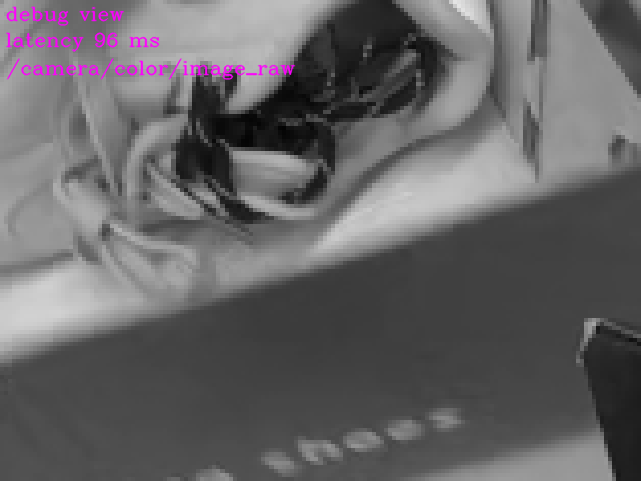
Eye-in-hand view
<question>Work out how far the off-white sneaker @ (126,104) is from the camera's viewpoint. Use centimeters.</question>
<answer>22.1 cm</answer>
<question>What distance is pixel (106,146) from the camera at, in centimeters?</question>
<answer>21.8 cm</answer>
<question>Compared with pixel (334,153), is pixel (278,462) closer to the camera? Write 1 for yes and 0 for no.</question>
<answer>1</answer>
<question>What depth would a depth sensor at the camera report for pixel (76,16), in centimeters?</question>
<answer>22.0 cm</answer>
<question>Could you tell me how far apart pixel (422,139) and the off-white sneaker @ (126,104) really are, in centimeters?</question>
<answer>7.2 cm</answer>
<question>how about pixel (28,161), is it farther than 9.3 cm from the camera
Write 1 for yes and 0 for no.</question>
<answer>1</answer>
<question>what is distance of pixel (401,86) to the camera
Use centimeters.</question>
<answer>23.4 cm</answer>
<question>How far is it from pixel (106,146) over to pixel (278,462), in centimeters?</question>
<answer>8.2 cm</answer>
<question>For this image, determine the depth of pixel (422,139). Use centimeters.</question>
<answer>24.4 cm</answer>
